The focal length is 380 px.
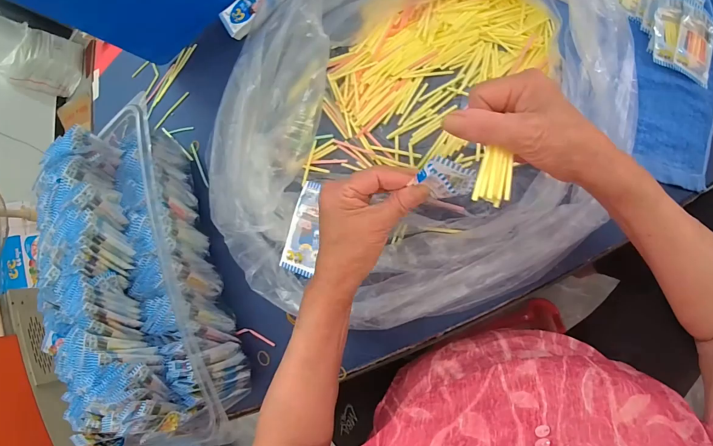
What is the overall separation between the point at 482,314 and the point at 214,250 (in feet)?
1.19

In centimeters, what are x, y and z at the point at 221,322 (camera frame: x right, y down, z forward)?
(-18.0, 12.8, 45.8)

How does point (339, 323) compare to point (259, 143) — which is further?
point (259, 143)

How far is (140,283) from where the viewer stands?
449mm

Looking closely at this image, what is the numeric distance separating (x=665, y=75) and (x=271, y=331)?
58.6 cm

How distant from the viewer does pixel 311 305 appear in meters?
0.32

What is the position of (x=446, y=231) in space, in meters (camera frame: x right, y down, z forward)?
(0.093, 0.009, 0.383)

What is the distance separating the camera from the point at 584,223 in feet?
1.04

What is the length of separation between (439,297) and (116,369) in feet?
1.25

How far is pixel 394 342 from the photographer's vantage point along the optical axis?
0.40 m

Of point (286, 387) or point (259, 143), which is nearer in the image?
point (286, 387)

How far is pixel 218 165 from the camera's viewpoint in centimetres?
41.6

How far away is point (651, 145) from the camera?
1.015 ft

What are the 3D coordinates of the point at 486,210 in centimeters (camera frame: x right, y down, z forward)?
(13.7, -1.4, 37.9)

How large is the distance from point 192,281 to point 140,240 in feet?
0.31

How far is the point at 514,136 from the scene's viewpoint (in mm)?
223

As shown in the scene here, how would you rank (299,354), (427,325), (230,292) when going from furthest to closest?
(230,292)
(427,325)
(299,354)

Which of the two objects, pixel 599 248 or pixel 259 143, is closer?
pixel 599 248

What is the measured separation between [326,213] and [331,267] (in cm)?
4.6

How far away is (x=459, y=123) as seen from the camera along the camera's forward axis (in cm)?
23.4

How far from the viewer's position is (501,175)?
0.791 feet

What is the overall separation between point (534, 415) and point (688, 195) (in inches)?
12.09

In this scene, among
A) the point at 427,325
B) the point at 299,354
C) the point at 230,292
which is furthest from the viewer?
the point at 230,292
